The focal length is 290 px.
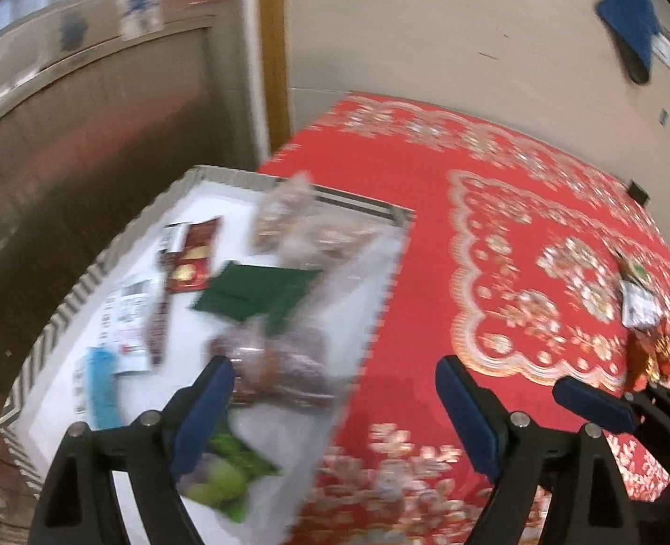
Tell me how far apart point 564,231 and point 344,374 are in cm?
33.5

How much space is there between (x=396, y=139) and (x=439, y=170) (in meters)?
0.10

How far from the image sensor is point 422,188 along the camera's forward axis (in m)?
0.31

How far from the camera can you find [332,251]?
193 millimetres

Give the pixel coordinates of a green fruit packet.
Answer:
[220,473]

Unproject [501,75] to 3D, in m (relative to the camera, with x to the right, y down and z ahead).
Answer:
(0.374, -0.444, 0.455)

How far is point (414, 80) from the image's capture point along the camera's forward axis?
0.54 meters

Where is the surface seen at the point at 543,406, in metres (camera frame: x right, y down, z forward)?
(0.153, 0.096, 0.154)

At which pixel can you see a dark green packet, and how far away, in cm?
[253,291], 17.8 cm

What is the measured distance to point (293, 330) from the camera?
15.3 centimetres

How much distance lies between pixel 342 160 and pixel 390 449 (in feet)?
1.04

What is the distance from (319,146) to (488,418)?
14.84 inches

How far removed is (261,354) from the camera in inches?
5.58

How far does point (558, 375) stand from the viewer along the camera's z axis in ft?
0.55

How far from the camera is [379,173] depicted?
32.9 centimetres

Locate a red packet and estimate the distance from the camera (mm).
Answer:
(194,261), 214 mm

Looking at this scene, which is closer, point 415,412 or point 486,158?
point 415,412

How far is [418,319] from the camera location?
20.2cm

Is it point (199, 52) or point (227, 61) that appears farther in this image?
point (227, 61)

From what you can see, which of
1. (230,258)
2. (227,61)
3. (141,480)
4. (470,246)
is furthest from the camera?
(227,61)
